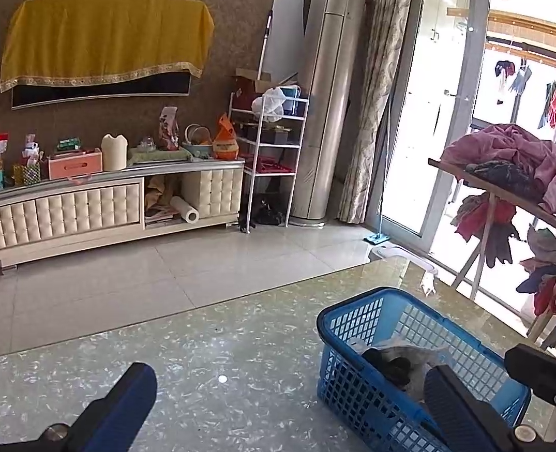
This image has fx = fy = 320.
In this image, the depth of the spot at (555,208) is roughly 50.3 centimeters.
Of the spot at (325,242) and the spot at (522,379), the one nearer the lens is the spot at (522,379).
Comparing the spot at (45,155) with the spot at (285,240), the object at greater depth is the spot at (285,240).
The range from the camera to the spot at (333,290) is 60.3 centimeters.
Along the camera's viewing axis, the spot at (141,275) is 122.1 centimeters out.
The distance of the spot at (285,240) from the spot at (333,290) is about 113.3 centimeters.
